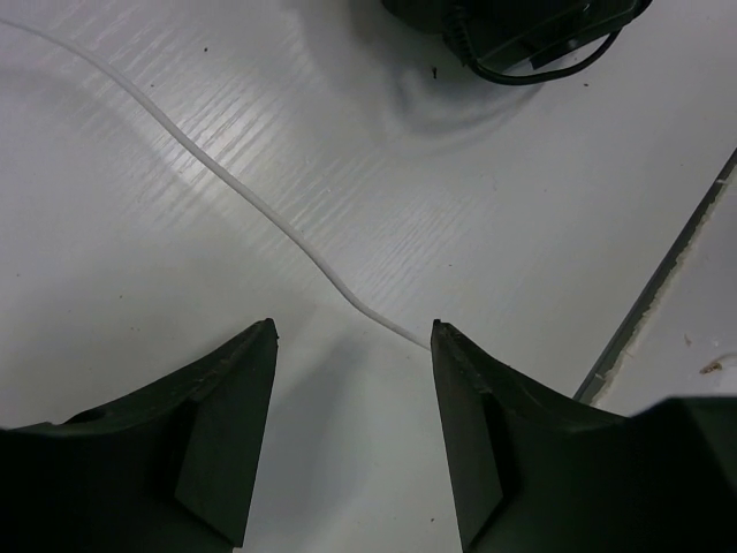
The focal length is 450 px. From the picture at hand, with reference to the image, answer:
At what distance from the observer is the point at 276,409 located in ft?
0.62

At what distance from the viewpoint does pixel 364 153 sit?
0.644 feet

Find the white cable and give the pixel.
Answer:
(230,184)

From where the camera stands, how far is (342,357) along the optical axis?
0.653 feet

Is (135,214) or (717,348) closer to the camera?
(135,214)

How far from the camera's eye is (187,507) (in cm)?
8.0

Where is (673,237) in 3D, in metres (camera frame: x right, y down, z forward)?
(0.194, -0.025, 0.289)

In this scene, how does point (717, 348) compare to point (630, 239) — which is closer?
point (630, 239)

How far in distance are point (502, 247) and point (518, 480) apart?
0.18m

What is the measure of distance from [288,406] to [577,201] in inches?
7.45

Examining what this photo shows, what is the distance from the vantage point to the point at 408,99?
0.20 m

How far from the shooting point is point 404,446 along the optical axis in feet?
0.71

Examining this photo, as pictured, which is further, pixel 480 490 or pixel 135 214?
pixel 135 214

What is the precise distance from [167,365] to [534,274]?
183 mm

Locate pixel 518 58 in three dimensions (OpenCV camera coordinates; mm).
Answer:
(57, -86, 176)

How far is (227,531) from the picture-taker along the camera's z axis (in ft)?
0.33

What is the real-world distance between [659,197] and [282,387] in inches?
10.04

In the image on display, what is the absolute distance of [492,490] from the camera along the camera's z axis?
7.6 centimetres
